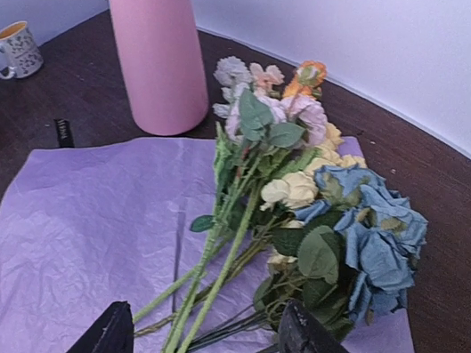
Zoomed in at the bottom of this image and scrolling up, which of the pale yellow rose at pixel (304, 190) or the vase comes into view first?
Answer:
the pale yellow rose
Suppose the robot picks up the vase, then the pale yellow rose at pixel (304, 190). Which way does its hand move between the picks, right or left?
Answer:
right
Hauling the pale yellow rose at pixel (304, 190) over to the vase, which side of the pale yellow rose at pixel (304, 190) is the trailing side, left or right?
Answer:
right
